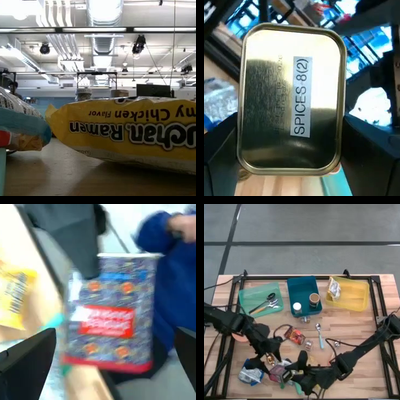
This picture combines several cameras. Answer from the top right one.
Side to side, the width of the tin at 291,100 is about 0.046m.
